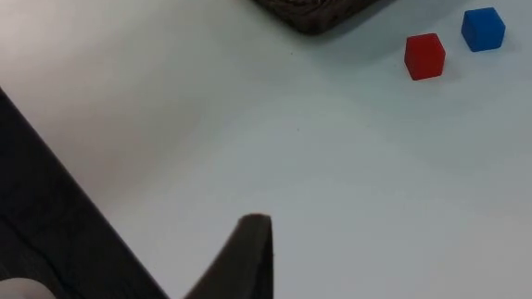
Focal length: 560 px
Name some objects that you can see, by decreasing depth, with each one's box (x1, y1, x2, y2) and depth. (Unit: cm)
1. blue cube: [462, 7, 505, 52]; 53.2 cm
2. red cube: [404, 33, 446, 81]; 51.3 cm

